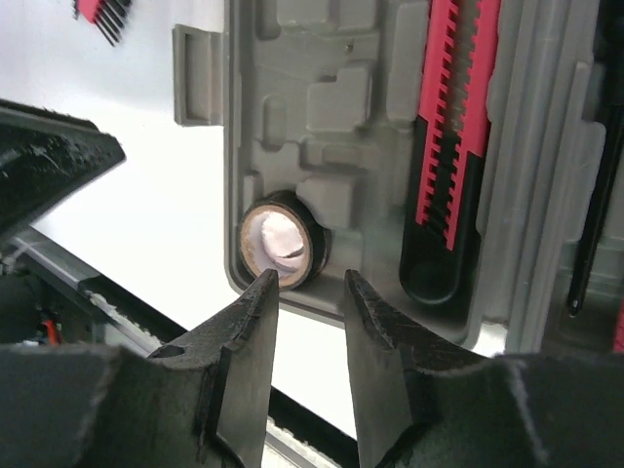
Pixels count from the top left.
<question>Depth of point (110, 151) from the viewer?</question>
<answer>6.4 in.</answer>
<question>Which has more distance from the camera: point (606, 129) or point (455, 122)?</question>
<answer>Point (455, 122).</answer>
<question>Report the point-to-point distance between point (480, 226) and point (455, 122).</question>
<answer>1.5 in.</answer>
